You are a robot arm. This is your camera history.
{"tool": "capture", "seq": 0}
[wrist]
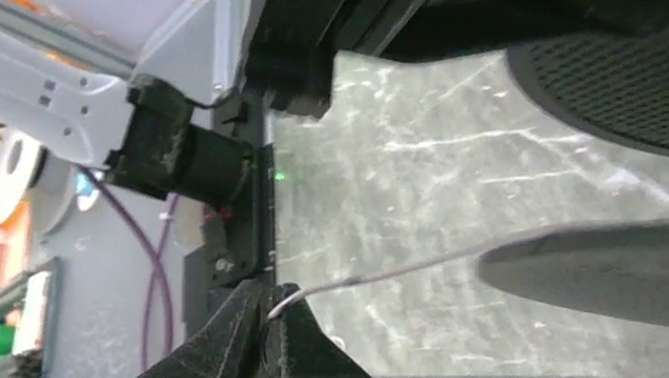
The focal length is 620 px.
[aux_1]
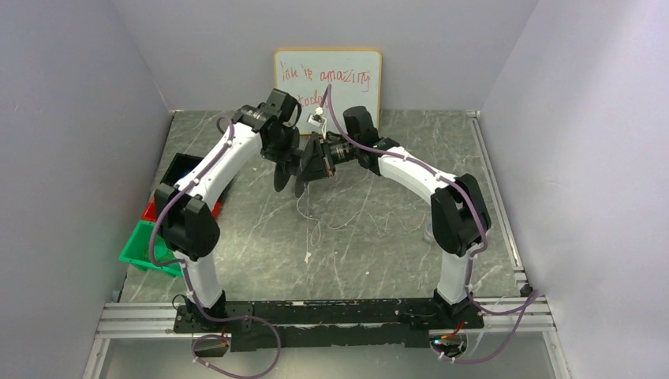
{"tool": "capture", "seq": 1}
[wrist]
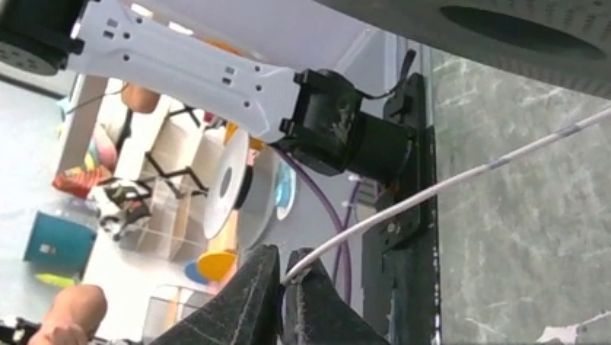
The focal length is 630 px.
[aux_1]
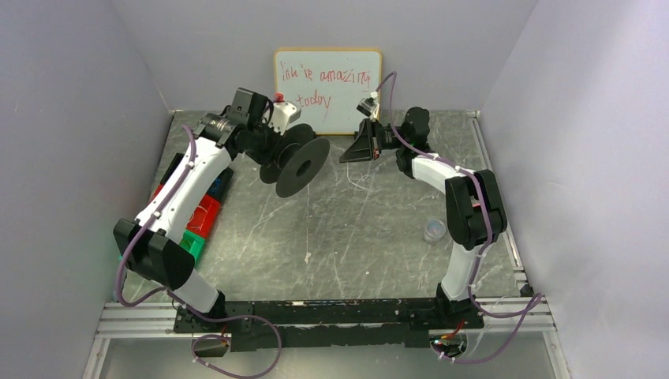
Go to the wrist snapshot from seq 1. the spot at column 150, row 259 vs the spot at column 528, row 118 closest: The spot at column 528, row 118.
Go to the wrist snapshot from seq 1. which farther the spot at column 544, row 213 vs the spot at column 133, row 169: The spot at column 133, row 169.
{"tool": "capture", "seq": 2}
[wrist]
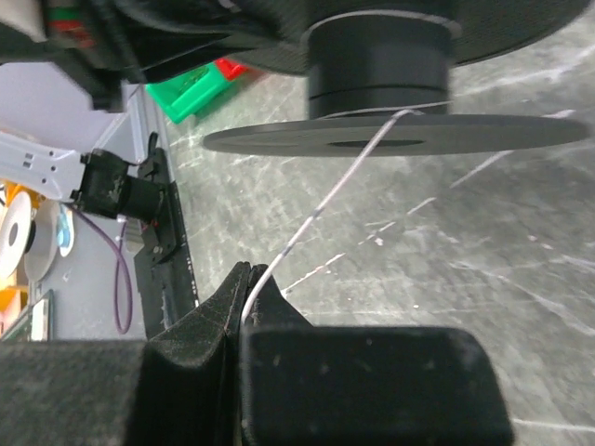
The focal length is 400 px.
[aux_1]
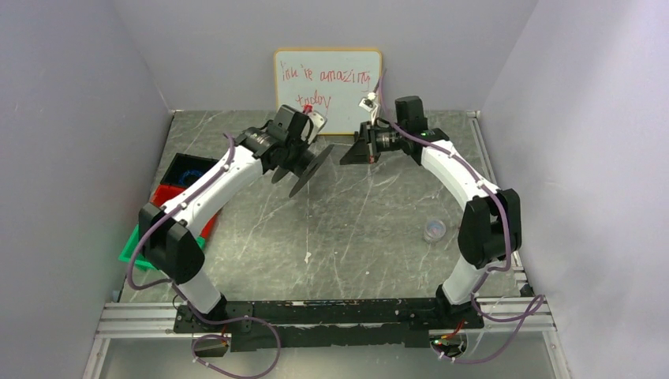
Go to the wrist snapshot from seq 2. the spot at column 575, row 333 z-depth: 0.278 m.
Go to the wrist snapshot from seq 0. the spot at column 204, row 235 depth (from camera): 0.565 m.
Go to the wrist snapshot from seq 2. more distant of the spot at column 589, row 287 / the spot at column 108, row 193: The spot at column 108, row 193.
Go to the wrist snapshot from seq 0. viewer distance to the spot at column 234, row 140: 0.552 m.
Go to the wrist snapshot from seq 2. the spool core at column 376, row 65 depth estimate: 0.195 m.
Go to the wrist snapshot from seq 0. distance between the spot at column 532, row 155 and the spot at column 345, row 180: 0.148 m.
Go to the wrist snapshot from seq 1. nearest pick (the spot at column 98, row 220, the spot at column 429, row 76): The spot at column 429, row 76.
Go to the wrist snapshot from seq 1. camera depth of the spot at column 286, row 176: 0.989 m.
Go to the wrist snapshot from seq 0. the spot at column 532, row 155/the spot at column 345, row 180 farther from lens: The spot at column 345, row 180.
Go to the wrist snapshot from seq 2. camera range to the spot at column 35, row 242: 0.866 m.
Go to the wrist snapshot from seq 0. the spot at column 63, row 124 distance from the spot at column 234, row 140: 0.169 m.
